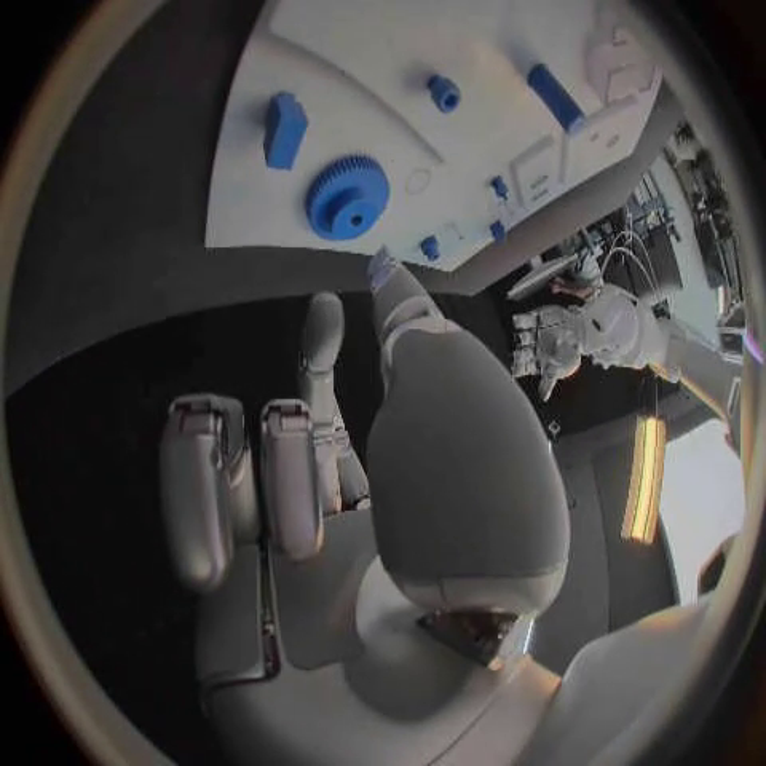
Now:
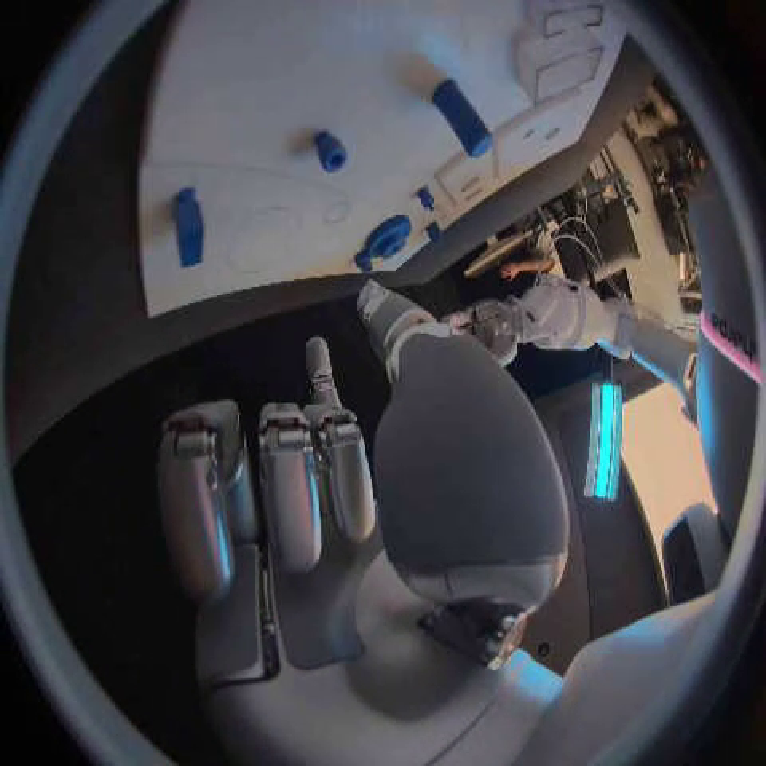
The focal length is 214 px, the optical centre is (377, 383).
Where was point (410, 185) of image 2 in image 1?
[490, 169]
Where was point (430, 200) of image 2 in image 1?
[504, 189]
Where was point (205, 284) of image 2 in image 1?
[273, 227]
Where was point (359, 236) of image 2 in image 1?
[432, 218]
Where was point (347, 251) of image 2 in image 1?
[417, 232]
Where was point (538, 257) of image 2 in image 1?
[583, 283]
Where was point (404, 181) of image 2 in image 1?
[487, 160]
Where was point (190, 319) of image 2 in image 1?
[247, 273]
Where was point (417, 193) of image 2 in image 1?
[491, 182]
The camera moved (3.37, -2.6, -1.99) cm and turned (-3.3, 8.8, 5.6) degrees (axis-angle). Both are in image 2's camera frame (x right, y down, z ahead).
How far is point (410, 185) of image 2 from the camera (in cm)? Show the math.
In image 1: (490, 169)
Lens distortion: too large to triangulate
Estimated depth ≈ 17.3 cm
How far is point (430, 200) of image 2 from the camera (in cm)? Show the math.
In image 1: (504, 189)
Lens distortion: too large to triangulate
Estimated depth ≈ 18.8 cm
